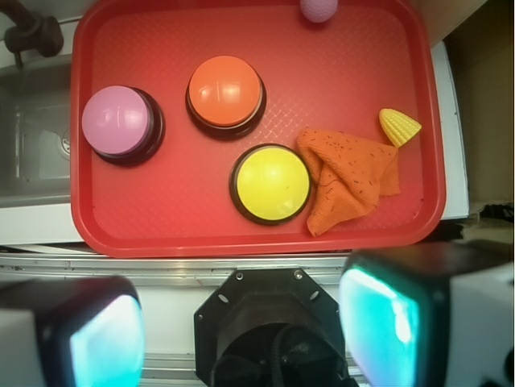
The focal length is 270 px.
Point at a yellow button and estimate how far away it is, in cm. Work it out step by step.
Position in the image: (271, 184)
Opposite edges: (241, 156), (298, 213)
Span in pixels = √((298 − 241)² + (213 − 156)²) = 81 px
Actual span ≈ 8.1 cm
Depth = focal length × actual span / span in pixels = 270 × 8.1 / 81 = 27.0 cm
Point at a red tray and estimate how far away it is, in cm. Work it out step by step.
Position in the image: (162, 218)
Opposite edges: (71, 129), (439, 129)
Span in pixels = 439 − 71 = 368 px
Actual span ≈ 41.0 cm
Depth = focal length × actual span / span in pixels = 270 × 41.0 / 368 = 30.1 cm
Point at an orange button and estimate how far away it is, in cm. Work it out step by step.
Position in the image: (226, 90)
Opposite edges: (187, 92), (262, 92)
Span in pixels = 262 − 187 = 75 px
Actual span ≈ 7.8 cm
Depth = focal length × actual span / span in pixels = 270 × 7.8 / 75 = 28.1 cm
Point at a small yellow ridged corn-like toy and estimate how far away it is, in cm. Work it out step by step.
Position in the image: (398, 126)
Opposite edges: (387, 108), (410, 140)
Span in pixels = √((410 − 387)² + (140 − 108)²) = 39 px
Actual span ≈ 4.2 cm
Depth = focal length × actual span / span in pixels = 270 × 4.2 / 39 = 29.1 cm
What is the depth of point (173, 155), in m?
0.294
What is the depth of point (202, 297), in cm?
28.7
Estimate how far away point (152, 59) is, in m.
0.299
